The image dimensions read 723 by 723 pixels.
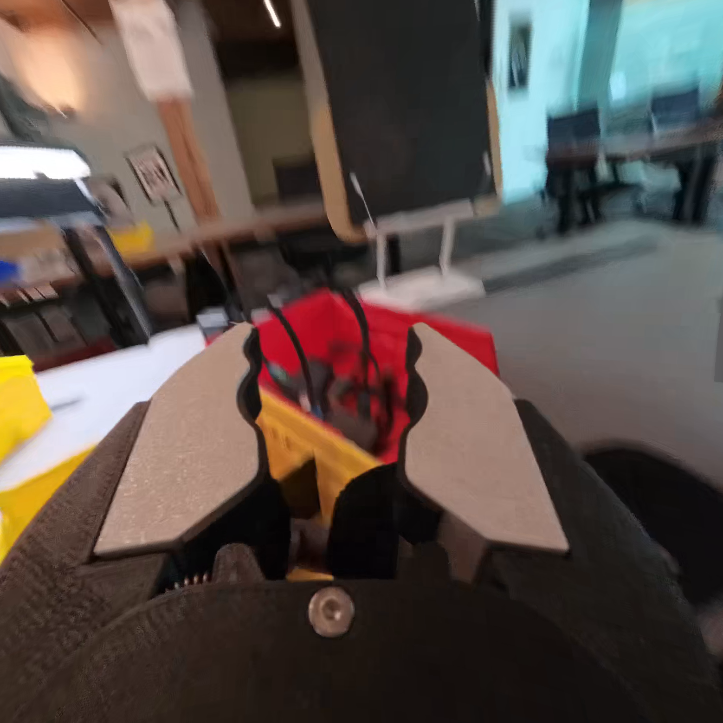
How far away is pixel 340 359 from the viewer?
58.8cm

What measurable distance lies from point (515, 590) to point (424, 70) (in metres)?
0.803

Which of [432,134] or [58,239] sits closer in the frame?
[432,134]

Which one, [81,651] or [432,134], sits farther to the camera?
[432,134]

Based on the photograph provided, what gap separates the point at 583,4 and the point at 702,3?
1214 millimetres

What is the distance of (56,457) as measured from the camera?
19.10 inches

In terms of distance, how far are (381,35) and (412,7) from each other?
2.81 inches

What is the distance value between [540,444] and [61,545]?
9.1 cm

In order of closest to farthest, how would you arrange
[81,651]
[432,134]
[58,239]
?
[81,651] → [432,134] → [58,239]

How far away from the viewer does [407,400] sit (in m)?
0.108

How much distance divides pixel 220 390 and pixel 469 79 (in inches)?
31.46

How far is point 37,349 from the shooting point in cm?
275.3

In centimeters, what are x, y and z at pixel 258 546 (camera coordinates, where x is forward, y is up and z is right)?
(27.7, -13.8, -7.8)

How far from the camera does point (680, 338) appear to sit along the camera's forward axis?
20.97 inches

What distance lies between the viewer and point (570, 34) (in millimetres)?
4768

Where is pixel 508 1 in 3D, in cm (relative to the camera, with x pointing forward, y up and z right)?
(429.0, 407.6, 164.3)

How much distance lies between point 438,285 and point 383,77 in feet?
1.279

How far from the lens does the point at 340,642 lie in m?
0.047

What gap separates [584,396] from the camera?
453 mm

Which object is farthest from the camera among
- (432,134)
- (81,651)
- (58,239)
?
(58,239)

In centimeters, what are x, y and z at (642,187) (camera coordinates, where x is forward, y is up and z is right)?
(275.4, 122.1, 194.8)

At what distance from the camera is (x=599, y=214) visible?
290.6 cm
